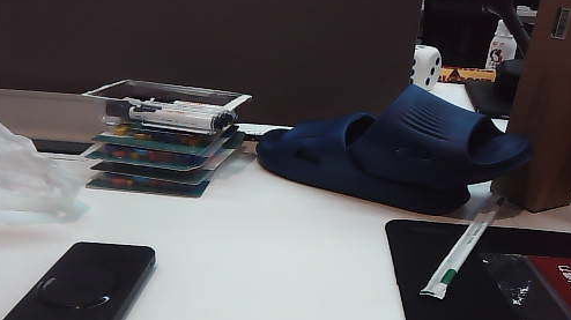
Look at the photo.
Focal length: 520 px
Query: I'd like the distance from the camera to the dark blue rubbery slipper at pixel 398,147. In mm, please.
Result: 557 millimetres.
